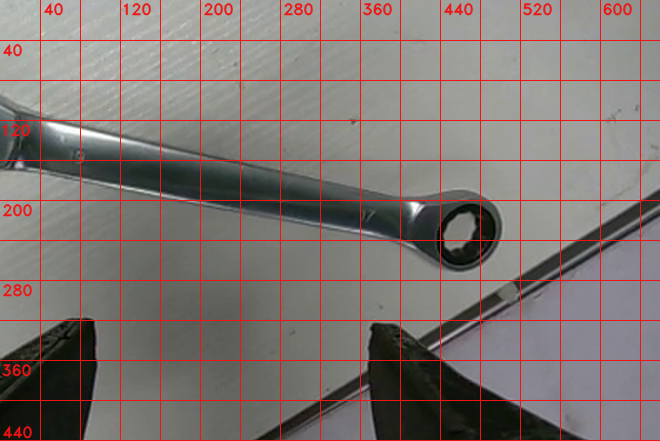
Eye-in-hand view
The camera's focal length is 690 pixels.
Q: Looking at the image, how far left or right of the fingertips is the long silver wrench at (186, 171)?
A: Left: 19 mm
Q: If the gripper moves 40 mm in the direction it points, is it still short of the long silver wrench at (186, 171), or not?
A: Yes
